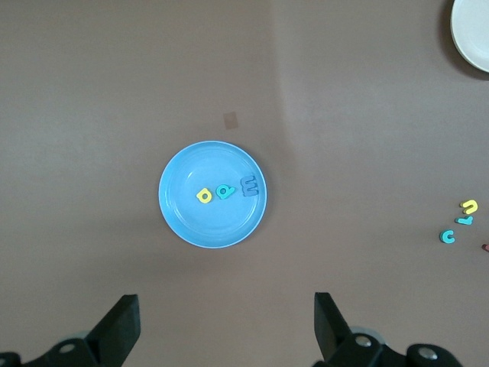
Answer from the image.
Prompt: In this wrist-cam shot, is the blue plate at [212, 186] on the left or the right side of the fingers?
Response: left

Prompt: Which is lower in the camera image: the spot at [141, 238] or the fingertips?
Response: the fingertips

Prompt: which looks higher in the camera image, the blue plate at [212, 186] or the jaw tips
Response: the blue plate at [212, 186]

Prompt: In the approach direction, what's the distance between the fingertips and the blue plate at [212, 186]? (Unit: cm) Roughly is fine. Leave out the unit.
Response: 40

